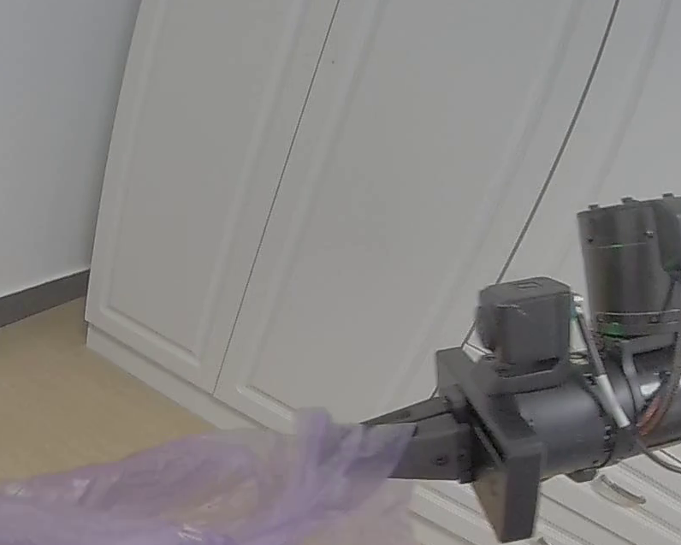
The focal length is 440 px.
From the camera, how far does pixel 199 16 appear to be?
2.466ft

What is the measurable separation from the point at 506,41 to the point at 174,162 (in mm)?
613

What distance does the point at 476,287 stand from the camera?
0.72 m

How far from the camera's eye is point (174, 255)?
0.87 metres

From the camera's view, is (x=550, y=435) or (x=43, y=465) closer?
(x=550, y=435)

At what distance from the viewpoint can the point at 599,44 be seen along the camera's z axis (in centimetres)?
60.3

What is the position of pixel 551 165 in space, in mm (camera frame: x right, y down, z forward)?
(319, -165, 660)

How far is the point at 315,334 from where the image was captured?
0.82 metres

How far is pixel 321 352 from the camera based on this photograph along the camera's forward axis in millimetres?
825

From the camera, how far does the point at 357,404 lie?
0.83 metres

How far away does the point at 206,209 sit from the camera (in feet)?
2.72

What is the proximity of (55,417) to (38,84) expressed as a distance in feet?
2.45

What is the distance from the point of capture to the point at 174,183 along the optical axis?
2.739 feet

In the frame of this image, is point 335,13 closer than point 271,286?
Yes

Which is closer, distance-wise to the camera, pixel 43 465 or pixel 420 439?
pixel 420 439

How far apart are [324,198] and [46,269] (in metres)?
0.82

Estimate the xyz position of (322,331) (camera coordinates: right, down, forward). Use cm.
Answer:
(-3.1, 10.8, 81.5)

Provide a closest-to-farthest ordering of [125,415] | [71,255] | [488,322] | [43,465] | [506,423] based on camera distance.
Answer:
[506,423] < [488,322] < [43,465] < [125,415] < [71,255]

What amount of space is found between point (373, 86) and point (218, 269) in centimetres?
43.6

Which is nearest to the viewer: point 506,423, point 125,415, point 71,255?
point 506,423

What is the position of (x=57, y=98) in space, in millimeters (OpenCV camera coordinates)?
(-636, -439, 888)

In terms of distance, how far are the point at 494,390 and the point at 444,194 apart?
559 millimetres

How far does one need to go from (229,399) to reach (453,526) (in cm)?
54.4
